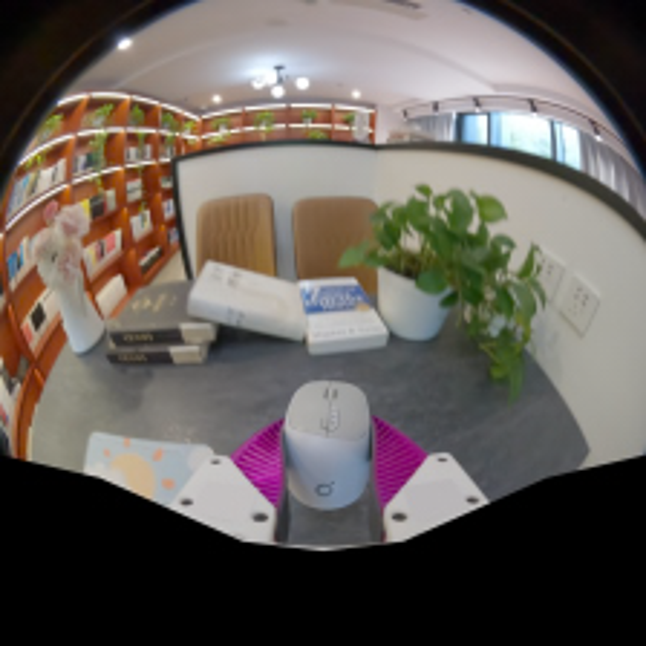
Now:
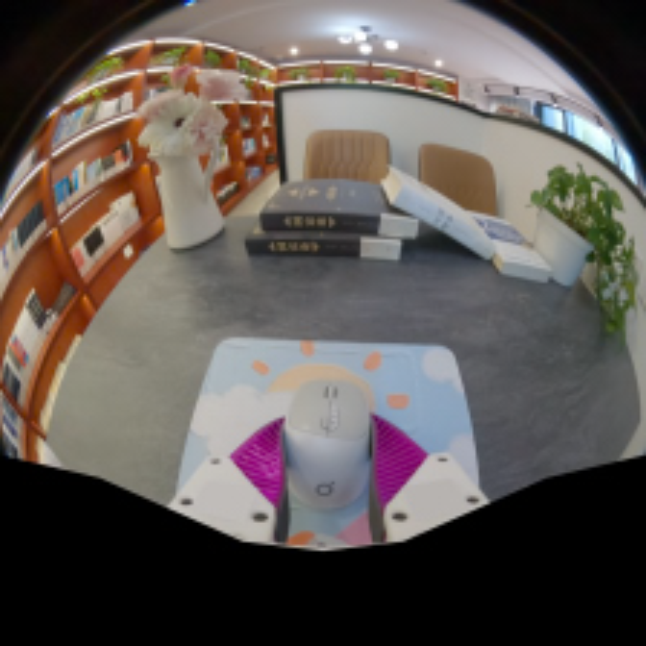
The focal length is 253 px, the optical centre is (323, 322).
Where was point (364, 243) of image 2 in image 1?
[173, 352]
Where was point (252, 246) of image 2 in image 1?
[110, 358]
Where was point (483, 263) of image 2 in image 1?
[293, 346]
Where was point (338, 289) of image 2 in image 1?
[152, 396]
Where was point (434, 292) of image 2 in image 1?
[220, 392]
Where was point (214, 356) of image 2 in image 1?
[89, 442]
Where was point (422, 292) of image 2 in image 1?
[210, 393]
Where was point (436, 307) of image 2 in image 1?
[217, 407]
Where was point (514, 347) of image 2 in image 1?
hidden
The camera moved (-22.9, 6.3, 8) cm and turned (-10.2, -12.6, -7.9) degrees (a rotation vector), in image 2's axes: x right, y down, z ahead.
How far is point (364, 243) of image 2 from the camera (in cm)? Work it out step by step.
Same point in image 1: (173, 352)
Lens distortion: too large to triangulate
Depth by eye ≈ 34.8 cm
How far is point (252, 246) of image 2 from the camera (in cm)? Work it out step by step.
Same point in image 1: (110, 358)
Lens distortion: too large to triangulate
Depth by eye ≈ 36.7 cm
